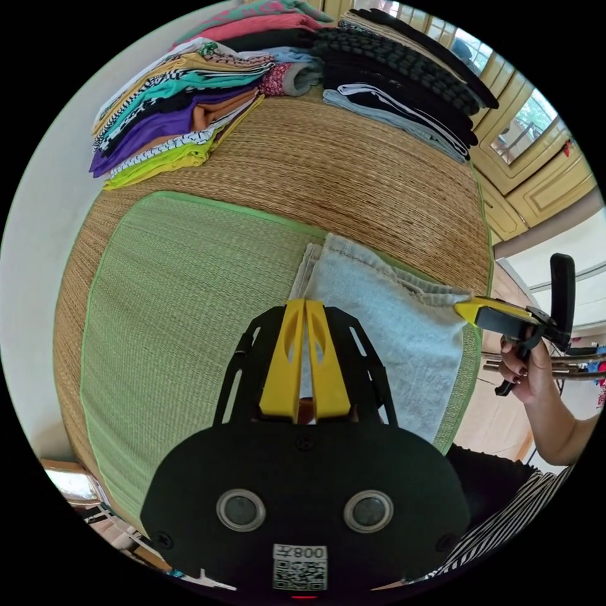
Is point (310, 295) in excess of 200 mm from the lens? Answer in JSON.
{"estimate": true}
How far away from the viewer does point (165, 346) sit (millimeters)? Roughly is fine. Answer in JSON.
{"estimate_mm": 252}
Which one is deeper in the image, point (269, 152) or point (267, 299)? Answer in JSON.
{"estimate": "point (269, 152)"}
